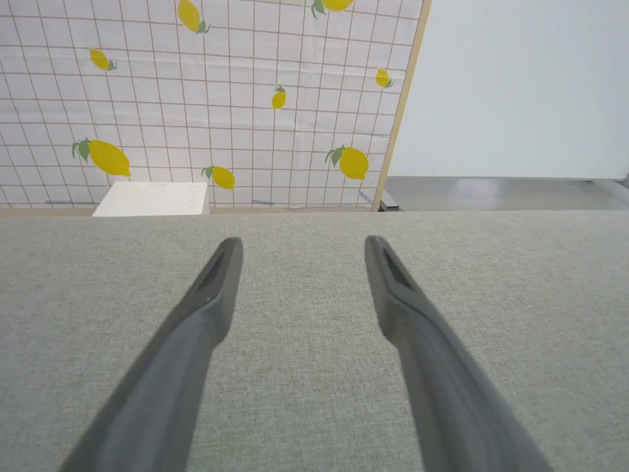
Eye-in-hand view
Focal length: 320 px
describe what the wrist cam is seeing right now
The view is over a plain grey, fabric-like surface with two dark gripper fingers reaching in from the bottom. Behind it is a white sheet with a grid and yellow lemon print, with a flat white object in front of it on the left. A plain pale panel fills the upper right.
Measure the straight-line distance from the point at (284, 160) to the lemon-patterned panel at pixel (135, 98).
35.9 centimetres
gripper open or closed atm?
It's open, with a clear gap between the two fingers.
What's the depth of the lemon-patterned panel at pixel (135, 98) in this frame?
64.2 centimetres
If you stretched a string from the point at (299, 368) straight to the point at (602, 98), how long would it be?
145.7 centimetres
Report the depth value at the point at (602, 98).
110.1 centimetres
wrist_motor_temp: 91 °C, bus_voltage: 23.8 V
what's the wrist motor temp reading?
The wrist motor temp reads 91 °C.
